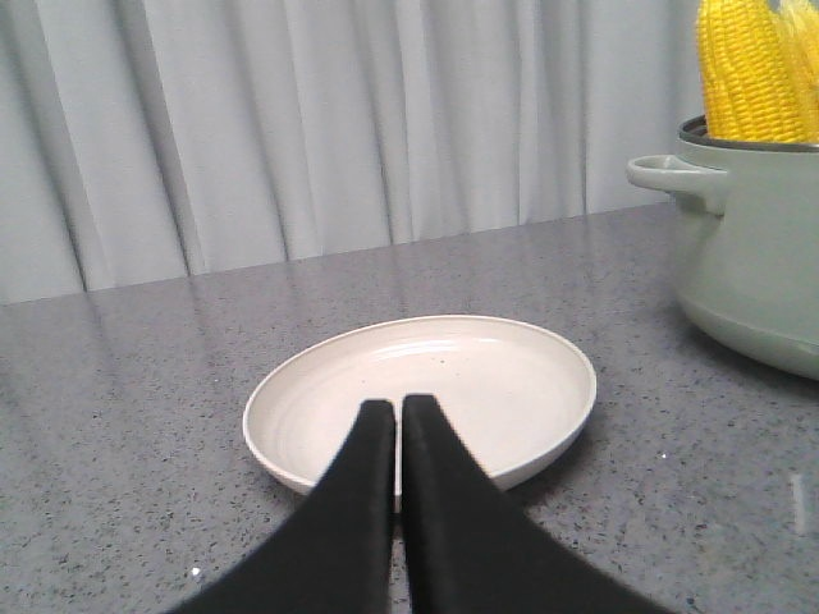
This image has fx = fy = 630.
Which way is the white plate at (x=512, y=384), left or right of the gripper jaws?
[a] left
[b] right
=> [b] right
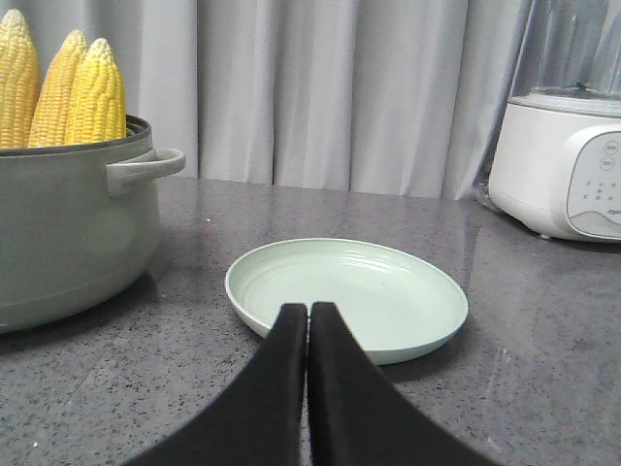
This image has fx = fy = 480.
Which way is the green plate, left or right of the gripper jaws?
[a] right
[b] left
=> [a] right
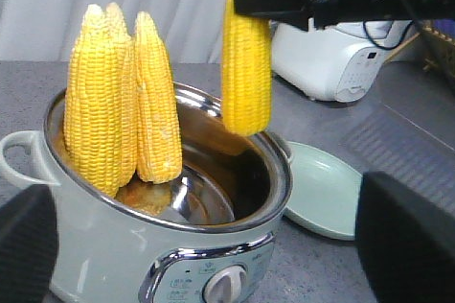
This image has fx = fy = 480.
Which way is the pot at (x=101, y=265), left or right of the gripper jaws?
[a] right
[b] left
=> [b] left
